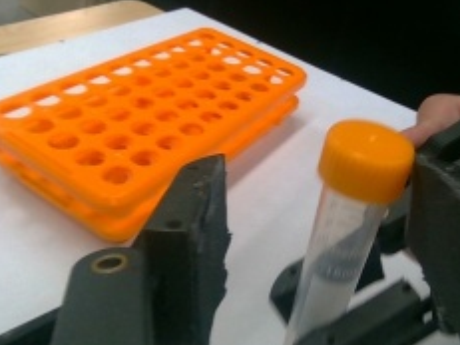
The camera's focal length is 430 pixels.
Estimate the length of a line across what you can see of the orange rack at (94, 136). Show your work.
Real size ≈ 23.5 cm
Edge pixels: (24, 184), (304, 80)
Apparent size = √((304 - 24)² + (184 - 80)²) = 299 px
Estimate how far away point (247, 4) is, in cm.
126.3
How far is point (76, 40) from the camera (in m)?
0.462
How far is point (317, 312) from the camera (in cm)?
12.3
